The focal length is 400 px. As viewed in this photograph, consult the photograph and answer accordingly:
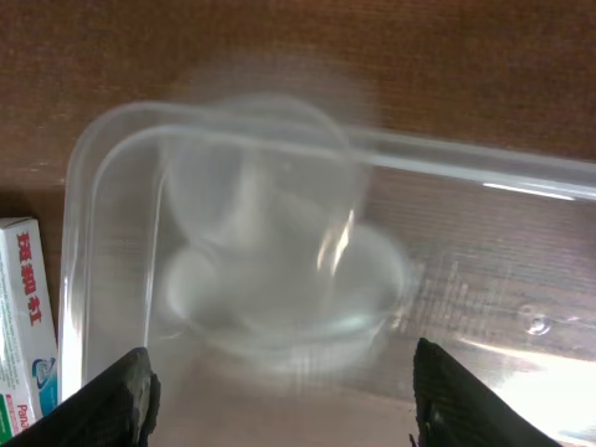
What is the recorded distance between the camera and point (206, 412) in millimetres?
213

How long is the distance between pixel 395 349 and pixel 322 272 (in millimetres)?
52

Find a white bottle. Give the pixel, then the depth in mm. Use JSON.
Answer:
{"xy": [270, 268], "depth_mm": 190}

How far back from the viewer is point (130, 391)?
0.079m

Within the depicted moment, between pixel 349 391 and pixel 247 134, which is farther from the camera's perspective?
pixel 349 391

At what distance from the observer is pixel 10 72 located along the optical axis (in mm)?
181

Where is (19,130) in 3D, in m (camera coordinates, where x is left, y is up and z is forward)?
(0.137, 0.046, 0.186)

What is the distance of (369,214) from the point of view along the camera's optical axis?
18.3 centimetres

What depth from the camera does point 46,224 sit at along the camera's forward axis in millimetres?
196

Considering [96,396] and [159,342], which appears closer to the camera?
[96,396]

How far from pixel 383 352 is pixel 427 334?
0.073 feet

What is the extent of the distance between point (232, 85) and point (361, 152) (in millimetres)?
64

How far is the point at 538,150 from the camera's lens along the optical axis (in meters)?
0.173

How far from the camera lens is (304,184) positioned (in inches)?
7.12

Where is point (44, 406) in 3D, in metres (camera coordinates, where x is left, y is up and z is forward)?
(0.132, -0.095, 0.198)

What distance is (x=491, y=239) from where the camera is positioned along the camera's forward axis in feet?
0.595

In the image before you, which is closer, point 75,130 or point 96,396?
point 96,396

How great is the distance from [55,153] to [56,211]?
29mm
